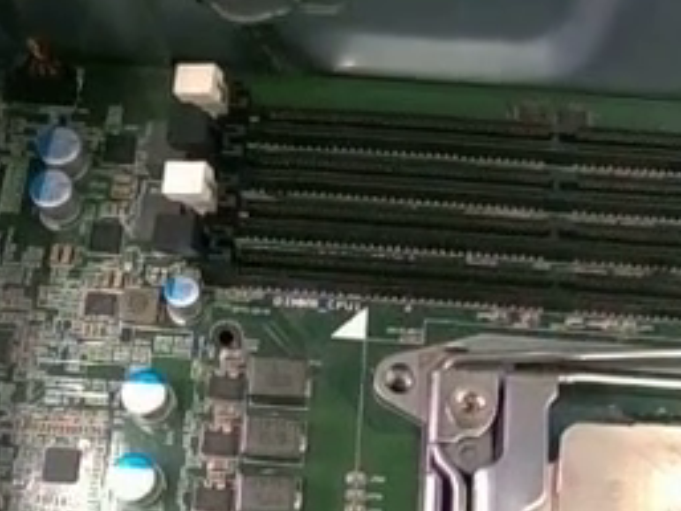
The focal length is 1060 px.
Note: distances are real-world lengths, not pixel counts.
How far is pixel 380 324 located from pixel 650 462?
53mm

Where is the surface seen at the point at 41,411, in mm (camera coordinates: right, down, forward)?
(-54, 28, 188)

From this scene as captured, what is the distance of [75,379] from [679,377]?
0.109 metres

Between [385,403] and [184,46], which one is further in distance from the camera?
[184,46]

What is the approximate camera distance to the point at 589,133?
20.8 centimetres

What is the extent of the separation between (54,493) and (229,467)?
3.1cm

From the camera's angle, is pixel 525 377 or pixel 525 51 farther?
pixel 525 51

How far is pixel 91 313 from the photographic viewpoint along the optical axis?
19.5cm

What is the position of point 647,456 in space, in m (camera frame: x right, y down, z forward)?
(0.052, 0.035, 0.179)

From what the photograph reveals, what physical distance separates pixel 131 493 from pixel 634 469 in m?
0.085

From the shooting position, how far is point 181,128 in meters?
0.191

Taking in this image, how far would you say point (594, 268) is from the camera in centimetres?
19.9

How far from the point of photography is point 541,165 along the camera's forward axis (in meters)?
0.205

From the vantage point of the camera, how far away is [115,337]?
0.194 metres

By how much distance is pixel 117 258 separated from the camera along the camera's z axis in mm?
199

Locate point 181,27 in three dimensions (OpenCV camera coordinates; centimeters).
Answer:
(-3.1, -4.4, 20.4)

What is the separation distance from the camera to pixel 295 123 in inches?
8.13

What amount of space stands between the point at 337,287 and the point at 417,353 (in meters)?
0.019

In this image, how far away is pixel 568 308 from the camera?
19.6 cm
